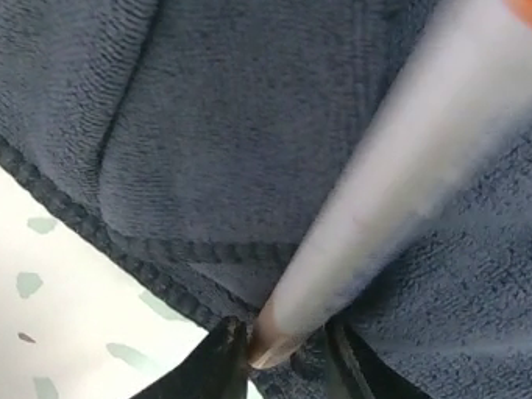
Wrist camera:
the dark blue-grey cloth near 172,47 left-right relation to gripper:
left
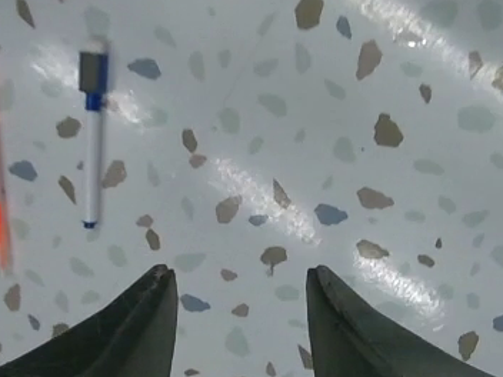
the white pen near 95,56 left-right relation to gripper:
left
